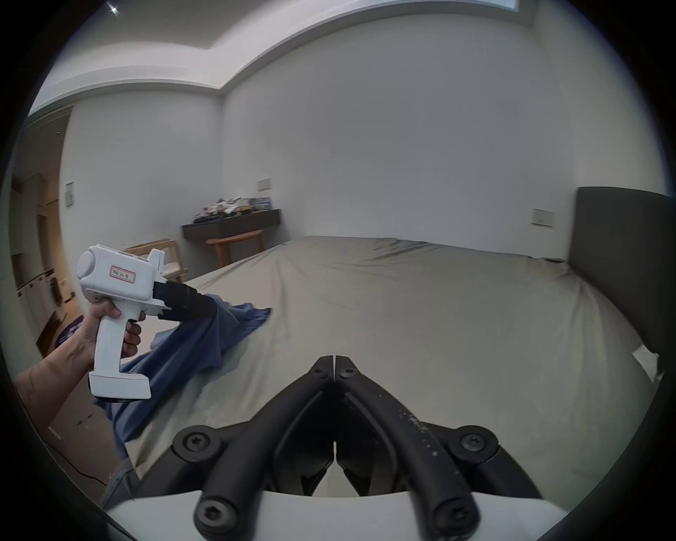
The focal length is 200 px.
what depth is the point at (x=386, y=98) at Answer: 0.975 meters.
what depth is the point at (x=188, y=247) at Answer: 1.782 meters.
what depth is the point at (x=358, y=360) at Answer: 0.368 meters.
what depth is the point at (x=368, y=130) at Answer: 1.125 meters.
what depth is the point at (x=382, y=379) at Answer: 0.316 meters.
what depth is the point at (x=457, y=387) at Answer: 0.269 meters.
